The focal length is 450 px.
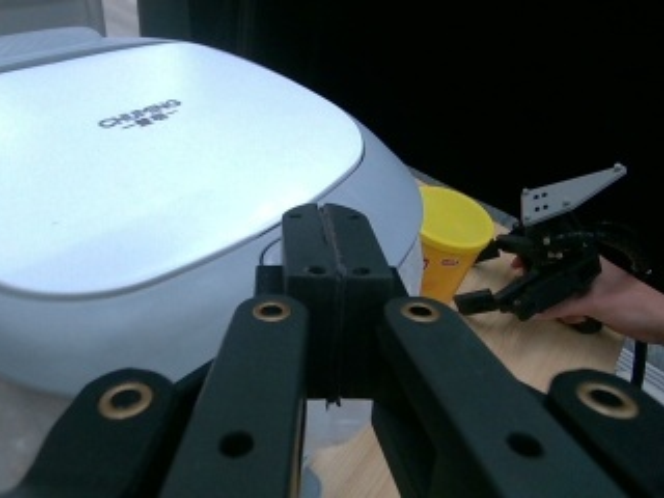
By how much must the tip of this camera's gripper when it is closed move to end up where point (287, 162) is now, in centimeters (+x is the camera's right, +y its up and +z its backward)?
(-1.2, 2.8, -6.4)

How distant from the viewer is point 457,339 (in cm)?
7.2

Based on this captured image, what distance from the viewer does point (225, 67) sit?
0.221 meters

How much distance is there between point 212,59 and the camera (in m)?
0.226

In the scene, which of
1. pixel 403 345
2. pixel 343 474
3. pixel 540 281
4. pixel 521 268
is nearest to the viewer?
pixel 403 345

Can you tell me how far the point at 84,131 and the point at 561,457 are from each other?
0.176 m

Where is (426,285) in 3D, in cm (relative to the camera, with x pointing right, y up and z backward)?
(7.0, -2.7, -34.9)

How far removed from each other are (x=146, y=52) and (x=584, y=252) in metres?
0.392

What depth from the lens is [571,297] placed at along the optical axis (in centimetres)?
45.2

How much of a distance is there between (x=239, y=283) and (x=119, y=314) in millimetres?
33

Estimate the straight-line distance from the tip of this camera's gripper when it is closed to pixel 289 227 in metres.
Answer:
0.005

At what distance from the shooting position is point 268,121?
191 mm

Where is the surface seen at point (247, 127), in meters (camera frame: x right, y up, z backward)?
(-0.035, 0.051, -0.185)

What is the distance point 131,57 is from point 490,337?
40.5 centimetres

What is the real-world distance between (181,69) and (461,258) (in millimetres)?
224

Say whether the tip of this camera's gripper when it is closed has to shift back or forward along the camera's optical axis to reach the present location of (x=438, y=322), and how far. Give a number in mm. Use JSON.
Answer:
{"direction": "back", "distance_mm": 31}

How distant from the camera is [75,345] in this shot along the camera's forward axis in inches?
4.15

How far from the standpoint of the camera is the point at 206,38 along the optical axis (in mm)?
1715

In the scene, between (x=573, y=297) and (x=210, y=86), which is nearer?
(x=210, y=86)

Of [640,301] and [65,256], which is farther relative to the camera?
[640,301]

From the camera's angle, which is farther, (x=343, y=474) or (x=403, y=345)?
(x=343, y=474)

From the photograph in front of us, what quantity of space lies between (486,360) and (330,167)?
4.72 inches

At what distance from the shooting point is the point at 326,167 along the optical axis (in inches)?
6.86

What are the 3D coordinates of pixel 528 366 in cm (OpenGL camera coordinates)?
(18.7, -11.3, -45.0)

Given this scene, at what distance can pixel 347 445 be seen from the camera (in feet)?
1.168

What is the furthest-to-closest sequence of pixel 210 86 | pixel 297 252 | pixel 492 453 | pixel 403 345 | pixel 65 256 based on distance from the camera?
pixel 210 86
pixel 65 256
pixel 297 252
pixel 403 345
pixel 492 453

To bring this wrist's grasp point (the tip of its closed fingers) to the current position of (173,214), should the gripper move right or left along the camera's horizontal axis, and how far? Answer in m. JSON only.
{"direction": "left", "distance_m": 0.045}
